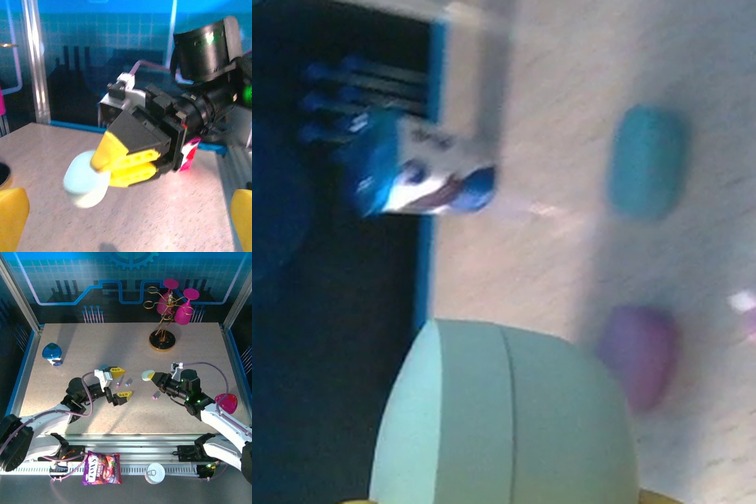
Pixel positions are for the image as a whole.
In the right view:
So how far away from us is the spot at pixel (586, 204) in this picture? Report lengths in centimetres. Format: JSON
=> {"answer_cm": 47.5}
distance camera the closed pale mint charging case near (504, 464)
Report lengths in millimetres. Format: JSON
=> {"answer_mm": 77}
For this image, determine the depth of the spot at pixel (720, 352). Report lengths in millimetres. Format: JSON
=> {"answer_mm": 339}
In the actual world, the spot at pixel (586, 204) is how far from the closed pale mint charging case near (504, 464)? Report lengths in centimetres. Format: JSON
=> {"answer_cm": 40.5}
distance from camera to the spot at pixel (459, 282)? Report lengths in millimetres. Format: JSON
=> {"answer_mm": 680}
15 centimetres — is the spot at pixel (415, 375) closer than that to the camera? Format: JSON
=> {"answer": true}
